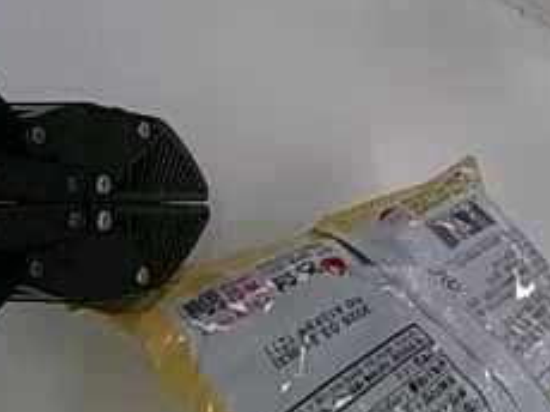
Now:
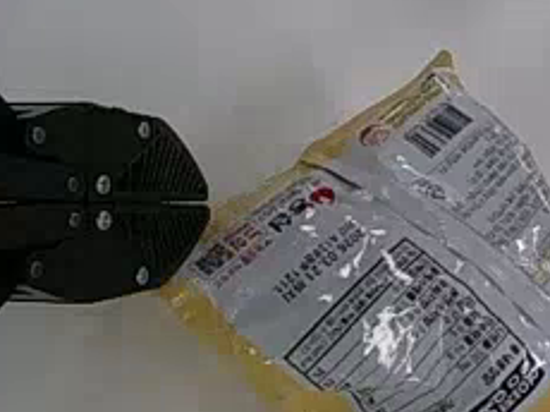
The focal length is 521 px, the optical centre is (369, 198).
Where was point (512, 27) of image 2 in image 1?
[545, 122]
